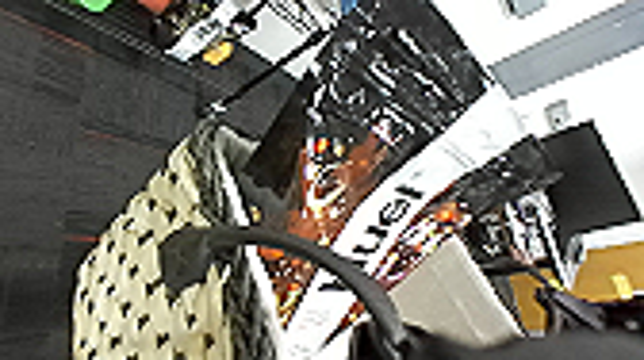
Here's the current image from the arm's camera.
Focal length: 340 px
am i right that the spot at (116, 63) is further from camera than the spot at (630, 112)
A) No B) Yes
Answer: A) No
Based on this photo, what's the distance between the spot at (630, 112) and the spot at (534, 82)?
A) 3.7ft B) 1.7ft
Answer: A) 3.7ft
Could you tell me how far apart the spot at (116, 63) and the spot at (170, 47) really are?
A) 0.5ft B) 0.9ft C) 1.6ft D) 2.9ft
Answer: B) 0.9ft
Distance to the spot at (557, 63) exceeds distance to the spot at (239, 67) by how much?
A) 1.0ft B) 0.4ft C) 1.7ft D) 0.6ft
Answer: A) 1.0ft
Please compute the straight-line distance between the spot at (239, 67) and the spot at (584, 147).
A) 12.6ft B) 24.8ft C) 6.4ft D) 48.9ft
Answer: C) 6.4ft
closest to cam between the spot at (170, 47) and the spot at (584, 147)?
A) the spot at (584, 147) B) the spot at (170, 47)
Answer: B) the spot at (170, 47)
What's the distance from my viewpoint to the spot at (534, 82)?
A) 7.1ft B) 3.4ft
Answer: A) 7.1ft
